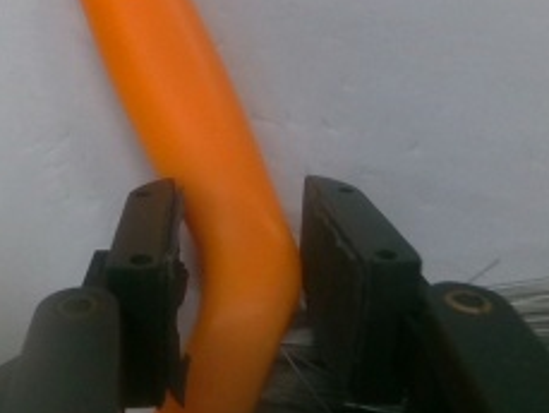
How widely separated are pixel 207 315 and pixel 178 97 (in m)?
0.040

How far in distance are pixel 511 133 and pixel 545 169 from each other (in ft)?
0.036

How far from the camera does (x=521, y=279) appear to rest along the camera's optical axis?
0.402 feet

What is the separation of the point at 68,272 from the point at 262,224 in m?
0.049

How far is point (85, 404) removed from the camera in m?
0.048

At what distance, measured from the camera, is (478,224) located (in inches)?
4.92

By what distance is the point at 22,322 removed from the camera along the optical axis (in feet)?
0.350

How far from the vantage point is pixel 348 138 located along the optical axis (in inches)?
5.01

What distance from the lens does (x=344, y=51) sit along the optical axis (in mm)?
134

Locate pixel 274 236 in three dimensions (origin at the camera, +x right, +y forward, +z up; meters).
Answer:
(0.000, 0.090, -0.005)

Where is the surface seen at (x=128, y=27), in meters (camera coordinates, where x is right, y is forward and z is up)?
(-0.029, 0.098, 0.035)

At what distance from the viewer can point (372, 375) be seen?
7.6 cm

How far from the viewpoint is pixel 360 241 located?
0.077 meters

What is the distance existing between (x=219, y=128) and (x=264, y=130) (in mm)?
33

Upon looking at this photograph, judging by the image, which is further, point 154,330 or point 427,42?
point 427,42

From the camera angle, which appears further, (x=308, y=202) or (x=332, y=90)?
(x=332, y=90)

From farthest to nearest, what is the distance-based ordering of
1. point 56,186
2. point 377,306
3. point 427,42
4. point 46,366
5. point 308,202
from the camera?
point 427,42
point 56,186
point 308,202
point 377,306
point 46,366

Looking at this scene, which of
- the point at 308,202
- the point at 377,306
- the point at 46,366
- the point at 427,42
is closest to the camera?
the point at 46,366

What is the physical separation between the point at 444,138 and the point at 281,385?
0.072 meters

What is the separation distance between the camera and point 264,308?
0.087 meters

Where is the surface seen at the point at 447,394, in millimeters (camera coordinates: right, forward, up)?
(19, 61, -21)

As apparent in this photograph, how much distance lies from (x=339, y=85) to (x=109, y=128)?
57 mm
